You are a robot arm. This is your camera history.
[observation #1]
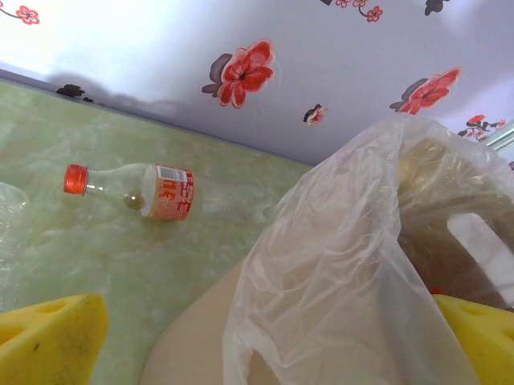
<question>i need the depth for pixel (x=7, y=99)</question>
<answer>14.2 inches</answer>
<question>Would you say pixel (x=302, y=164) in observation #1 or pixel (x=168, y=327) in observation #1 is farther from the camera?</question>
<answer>Pixel (x=302, y=164) in observation #1</answer>
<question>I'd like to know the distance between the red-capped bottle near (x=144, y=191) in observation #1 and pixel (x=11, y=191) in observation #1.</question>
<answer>5.0 inches</answer>
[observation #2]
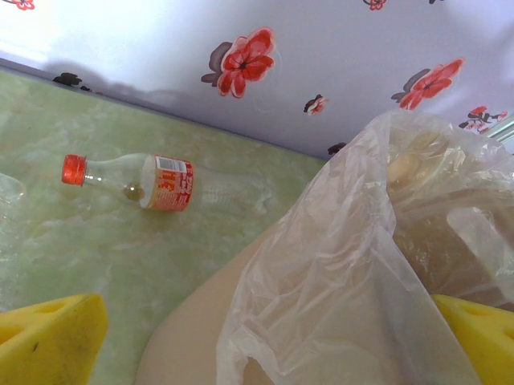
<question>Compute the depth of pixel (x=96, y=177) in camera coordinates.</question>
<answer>12.9 inches</answer>
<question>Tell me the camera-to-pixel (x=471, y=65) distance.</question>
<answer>20.7 inches</answer>
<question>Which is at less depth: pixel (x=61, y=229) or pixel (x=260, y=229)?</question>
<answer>Pixel (x=61, y=229)</answer>
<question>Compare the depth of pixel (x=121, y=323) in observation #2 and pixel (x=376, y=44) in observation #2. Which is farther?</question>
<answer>Pixel (x=376, y=44) in observation #2</answer>
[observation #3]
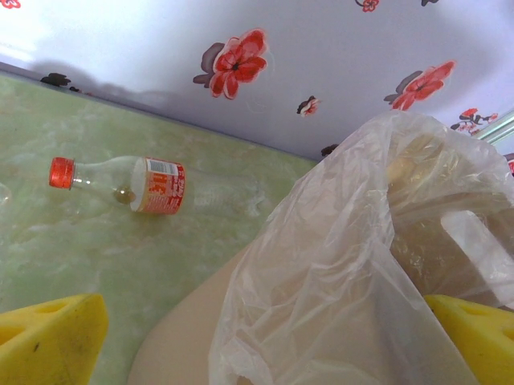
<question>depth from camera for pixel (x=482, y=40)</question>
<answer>19.2 inches</answer>
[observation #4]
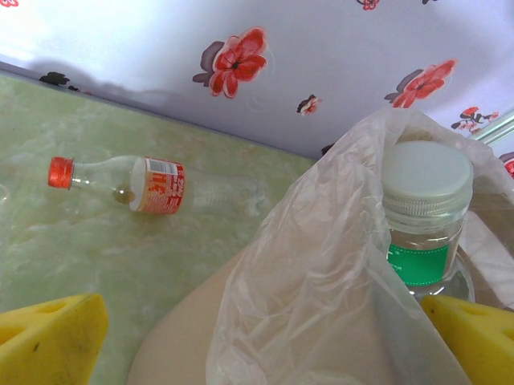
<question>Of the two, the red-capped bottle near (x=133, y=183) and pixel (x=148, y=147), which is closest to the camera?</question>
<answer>The red-capped bottle near (x=133, y=183)</answer>
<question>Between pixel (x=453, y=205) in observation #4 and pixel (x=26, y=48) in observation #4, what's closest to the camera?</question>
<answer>Pixel (x=453, y=205) in observation #4</answer>
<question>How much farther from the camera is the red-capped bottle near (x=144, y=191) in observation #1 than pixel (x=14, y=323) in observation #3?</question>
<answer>11.1 inches</answer>
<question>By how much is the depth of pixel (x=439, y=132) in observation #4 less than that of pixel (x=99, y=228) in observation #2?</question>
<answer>6.3 inches</answer>
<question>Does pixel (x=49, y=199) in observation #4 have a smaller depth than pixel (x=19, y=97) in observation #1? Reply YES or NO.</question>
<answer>YES</answer>
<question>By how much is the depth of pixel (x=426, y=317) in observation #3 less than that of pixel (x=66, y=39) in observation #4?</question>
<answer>11.6 inches</answer>
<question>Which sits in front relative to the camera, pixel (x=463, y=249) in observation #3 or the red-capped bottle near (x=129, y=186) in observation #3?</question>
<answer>Pixel (x=463, y=249) in observation #3</answer>
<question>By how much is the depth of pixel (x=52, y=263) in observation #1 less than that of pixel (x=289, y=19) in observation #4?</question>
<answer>4.0 inches</answer>
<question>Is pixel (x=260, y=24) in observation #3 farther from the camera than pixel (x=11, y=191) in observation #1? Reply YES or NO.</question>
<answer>YES</answer>
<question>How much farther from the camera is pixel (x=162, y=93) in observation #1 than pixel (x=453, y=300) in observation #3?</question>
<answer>14.6 inches</answer>
